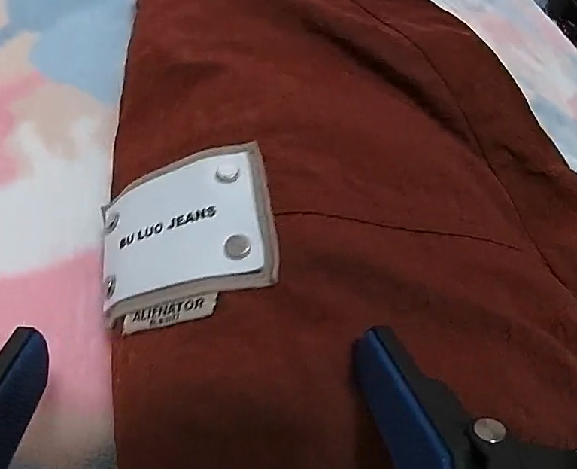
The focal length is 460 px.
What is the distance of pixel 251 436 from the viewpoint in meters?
0.10

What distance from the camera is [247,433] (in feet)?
0.34

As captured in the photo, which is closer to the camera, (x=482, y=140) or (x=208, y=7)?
(x=208, y=7)

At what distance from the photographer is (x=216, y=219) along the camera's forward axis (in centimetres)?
13.1

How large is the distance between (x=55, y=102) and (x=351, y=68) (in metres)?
0.14

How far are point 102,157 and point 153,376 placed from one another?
0.390 feet

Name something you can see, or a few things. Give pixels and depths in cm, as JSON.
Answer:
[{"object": "rust-brown jacket", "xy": [349, 125], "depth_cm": 16.4}]

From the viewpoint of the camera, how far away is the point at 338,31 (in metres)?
0.19

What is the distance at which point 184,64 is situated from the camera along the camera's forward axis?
0.541ft

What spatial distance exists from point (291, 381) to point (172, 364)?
30 millimetres

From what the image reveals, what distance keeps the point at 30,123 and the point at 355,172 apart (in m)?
0.15

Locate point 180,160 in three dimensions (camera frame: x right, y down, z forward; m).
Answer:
(-0.035, -0.024, 0.145)

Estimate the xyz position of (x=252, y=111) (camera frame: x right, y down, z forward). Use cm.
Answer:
(-1.2, -4.2, 15.4)

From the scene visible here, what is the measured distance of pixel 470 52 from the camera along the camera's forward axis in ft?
0.71

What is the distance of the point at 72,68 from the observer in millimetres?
215

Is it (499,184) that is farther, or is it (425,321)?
(499,184)

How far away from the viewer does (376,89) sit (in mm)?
189

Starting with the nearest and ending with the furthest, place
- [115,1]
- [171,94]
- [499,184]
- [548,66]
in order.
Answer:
[171,94] → [499,184] → [115,1] → [548,66]
